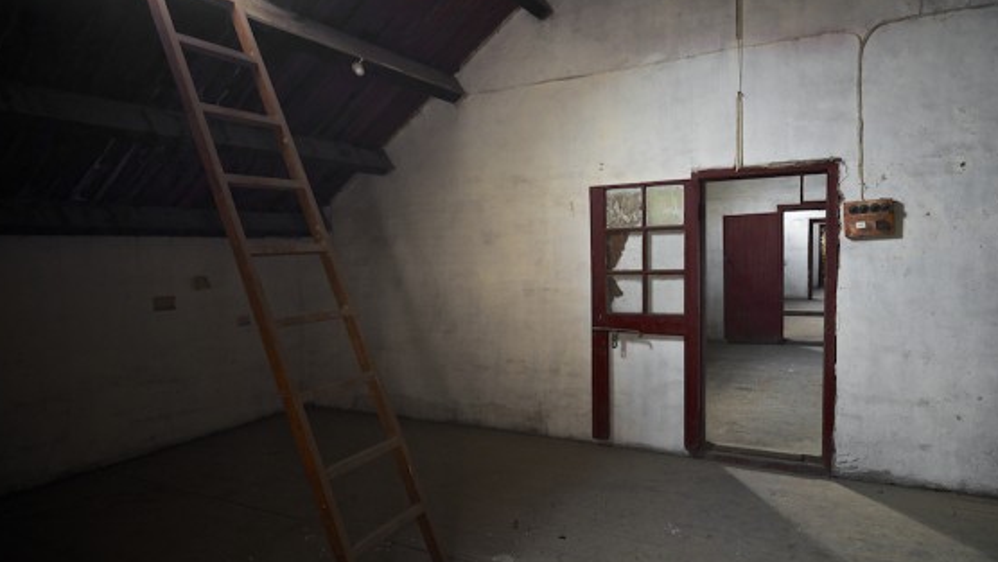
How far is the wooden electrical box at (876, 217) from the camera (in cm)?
351.9
